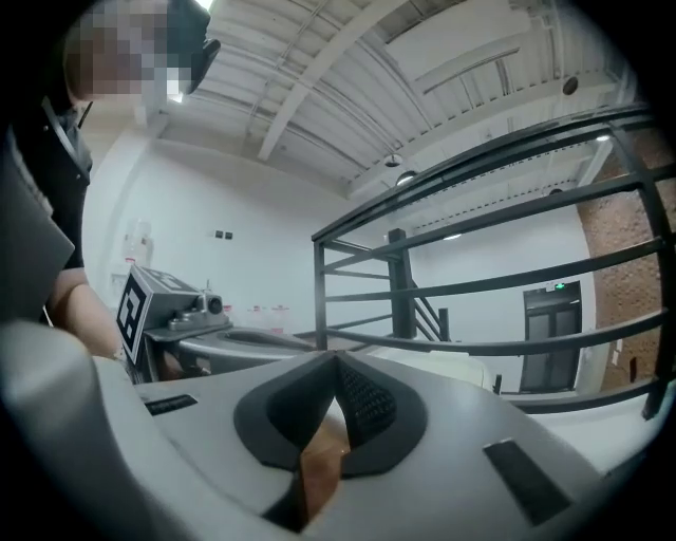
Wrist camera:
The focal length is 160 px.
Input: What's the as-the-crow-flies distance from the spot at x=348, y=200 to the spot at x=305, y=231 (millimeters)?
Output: The distance is about 1506 millimeters.
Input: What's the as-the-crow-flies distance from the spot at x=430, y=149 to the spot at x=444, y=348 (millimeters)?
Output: The distance is about 3224 millimeters.
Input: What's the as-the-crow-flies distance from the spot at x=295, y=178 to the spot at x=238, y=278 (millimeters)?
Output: The distance is about 2139 millimeters.
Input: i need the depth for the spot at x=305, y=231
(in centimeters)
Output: It's 280.1 centimeters away.
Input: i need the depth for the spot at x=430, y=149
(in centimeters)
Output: 221.8 centimeters.
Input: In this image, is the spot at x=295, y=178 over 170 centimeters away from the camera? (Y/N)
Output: Y
